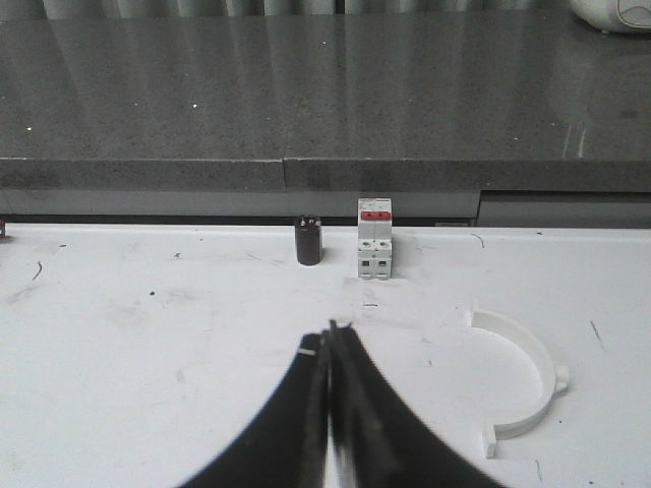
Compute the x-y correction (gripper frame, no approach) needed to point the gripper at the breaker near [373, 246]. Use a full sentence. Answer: In the end effector's frame, pointing the fingers straight at the breaker near [373, 246] calls for a shift of 4.8 cm to the right and 12.7 cm down.
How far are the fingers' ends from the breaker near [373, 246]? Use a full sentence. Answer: The breaker near [373, 246] lies roughly 41.2 cm from the fingertips.
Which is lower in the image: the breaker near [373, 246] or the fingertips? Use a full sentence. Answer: In the image, the fingertips appear lower than the breaker near [373, 246].
